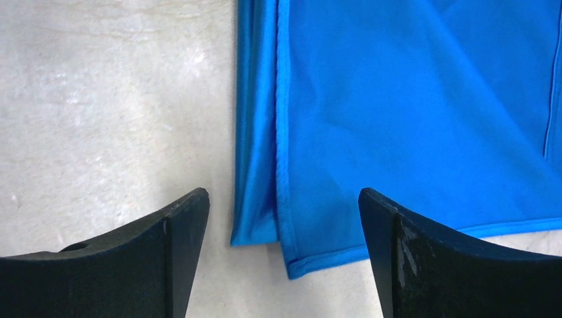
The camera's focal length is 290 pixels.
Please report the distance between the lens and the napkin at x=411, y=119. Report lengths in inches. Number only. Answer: 7
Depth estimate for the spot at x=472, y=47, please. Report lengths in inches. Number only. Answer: 7
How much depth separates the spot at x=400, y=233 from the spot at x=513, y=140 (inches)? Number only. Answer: 4
